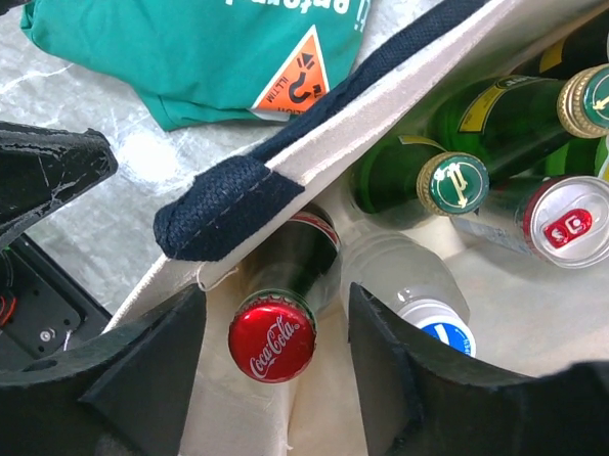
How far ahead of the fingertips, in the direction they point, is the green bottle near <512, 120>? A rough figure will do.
0.11 m

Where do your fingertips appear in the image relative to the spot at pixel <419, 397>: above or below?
Above

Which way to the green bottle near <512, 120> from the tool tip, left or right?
Right

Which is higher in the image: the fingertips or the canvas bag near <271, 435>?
The fingertips

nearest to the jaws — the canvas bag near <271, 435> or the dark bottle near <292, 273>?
The dark bottle

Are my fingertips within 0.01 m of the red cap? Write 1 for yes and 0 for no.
0

